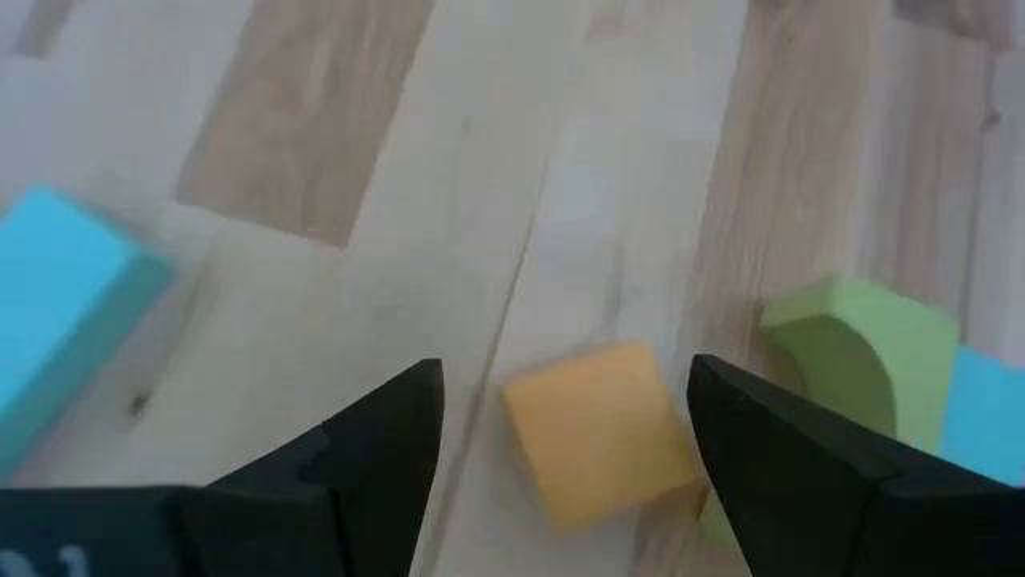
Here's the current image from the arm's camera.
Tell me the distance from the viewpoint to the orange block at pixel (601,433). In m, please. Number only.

0.12

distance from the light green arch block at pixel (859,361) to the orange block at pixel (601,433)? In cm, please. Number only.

6

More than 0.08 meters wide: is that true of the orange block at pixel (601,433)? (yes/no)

No

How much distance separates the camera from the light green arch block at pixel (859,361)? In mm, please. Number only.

111

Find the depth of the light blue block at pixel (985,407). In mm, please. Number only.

120

